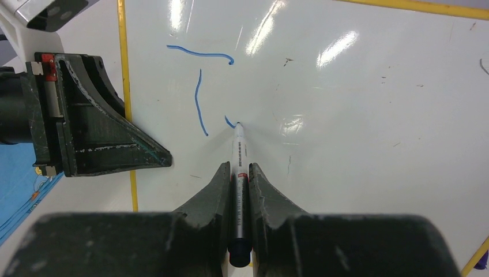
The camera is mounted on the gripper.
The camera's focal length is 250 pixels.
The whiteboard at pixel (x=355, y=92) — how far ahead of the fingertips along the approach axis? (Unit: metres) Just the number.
0.069
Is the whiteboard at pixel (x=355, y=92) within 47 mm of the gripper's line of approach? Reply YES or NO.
NO.
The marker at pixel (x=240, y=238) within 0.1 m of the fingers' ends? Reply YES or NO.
YES.
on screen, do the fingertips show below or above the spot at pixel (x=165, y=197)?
Above.
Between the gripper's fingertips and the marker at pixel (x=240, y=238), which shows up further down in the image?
The marker at pixel (x=240, y=238).
